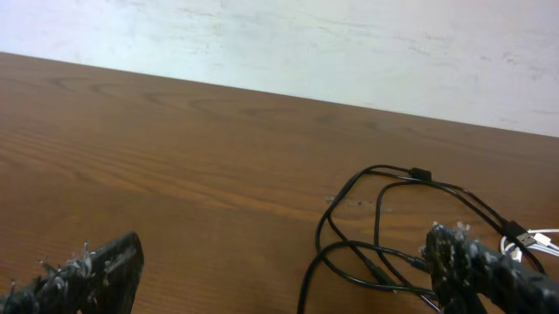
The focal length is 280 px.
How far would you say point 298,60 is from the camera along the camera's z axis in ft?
1.865

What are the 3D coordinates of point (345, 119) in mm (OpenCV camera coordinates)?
(129, -68, 534)

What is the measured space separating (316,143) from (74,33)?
581 millimetres

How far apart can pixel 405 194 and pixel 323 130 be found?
17.5cm

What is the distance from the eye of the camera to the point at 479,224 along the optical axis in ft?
1.118

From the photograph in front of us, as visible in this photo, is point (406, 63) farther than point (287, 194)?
Yes

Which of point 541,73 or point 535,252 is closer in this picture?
point 535,252

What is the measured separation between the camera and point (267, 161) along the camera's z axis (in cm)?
39.9

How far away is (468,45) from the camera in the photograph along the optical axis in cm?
50.8

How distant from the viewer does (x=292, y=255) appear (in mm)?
279

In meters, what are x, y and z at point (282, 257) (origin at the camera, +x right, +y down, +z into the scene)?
(0.005, 0.099, 0.276)

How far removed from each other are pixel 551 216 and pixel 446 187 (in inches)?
5.15

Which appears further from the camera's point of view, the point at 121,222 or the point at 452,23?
the point at 452,23

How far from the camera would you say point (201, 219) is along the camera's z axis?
0.303 m

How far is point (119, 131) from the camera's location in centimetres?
41.7

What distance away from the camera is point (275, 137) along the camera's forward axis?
455 mm

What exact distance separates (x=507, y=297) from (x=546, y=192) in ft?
1.622

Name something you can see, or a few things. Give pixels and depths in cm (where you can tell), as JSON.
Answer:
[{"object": "pale wall", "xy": [348, 44], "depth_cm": 53.8}, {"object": "black cables", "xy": [417, 172]}, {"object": "white cable", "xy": [546, 244]}]
